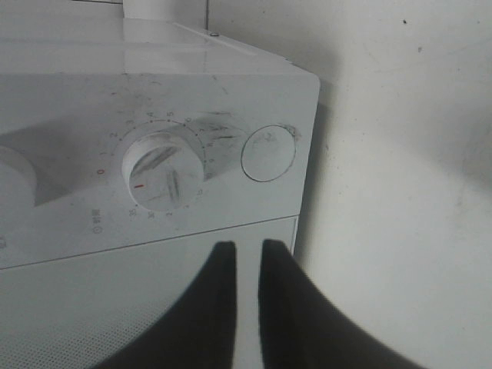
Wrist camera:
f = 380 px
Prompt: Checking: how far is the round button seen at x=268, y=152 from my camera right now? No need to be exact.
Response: Roughly 22 centimetres.

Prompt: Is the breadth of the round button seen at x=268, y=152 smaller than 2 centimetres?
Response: Nope

